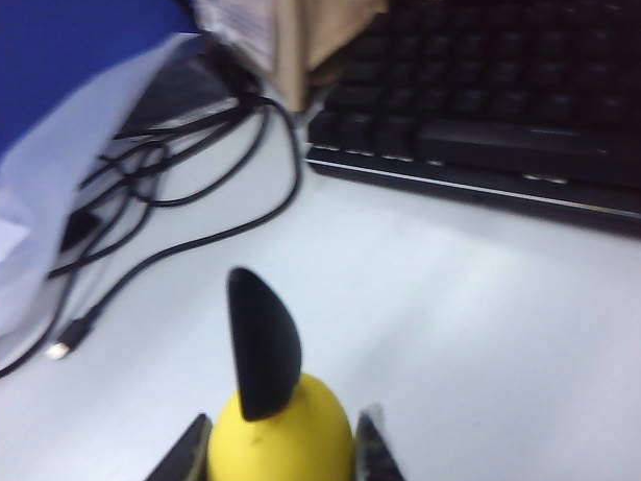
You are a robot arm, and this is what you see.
1. What's the z-distance of the doll @ (280, 438) from the camera?
A. 46 mm
B. 84 mm
C. 25 mm
B.
2. Give the 3D distance separating the doll @ (280, 438) and the spot at (410, 35).
A. 145 mm
B. 239 mm
B.
3. Let me know the depth of the spot at (521, 167).
A. 1379 mm
B. 376 mm
C. 196 mm
D. 720 mm
C.
4. Which object, the spot at (60, 146) or the spot at (359, 190), has more distance to the camera?
A. the spot at (60, 146)
B. the spot at (359, 190)
A.
5. Pick the farther one: the spot at (199, 410) or the spot at (1, 23).
A. the spot at (1, 23)
B. the spot at (199, 410)
A.
6. I'm wondering how far the spot at (60, 146) is from the spot at (601, 51).
A. 733 mm
B. 313 mm
C. 479 mm
D. 204 mm
B.
7. Camera-to-spot at (601, 51) range?
A. 134 mm
B. 59 mm
C. 200 mm
D. 89 mm
C.
8. How far does the camera sit from the spot at (410, 35)?
A. 262 mm
B. 147 mm
A.
